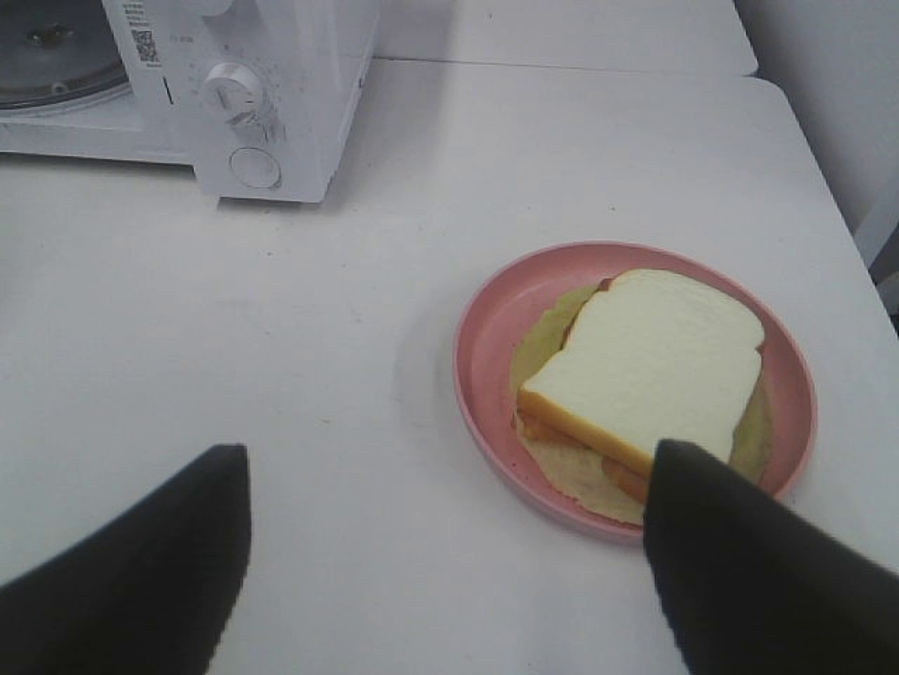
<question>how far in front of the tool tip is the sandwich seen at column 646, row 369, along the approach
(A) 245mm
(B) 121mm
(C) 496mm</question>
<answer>A</answer>
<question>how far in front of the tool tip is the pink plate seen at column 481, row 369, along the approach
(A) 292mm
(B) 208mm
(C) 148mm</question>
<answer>A</answer>
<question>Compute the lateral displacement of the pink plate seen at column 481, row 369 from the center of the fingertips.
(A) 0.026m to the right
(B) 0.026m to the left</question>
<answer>A</answer>
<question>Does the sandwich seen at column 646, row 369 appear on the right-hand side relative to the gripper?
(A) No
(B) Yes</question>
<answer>B</answer>
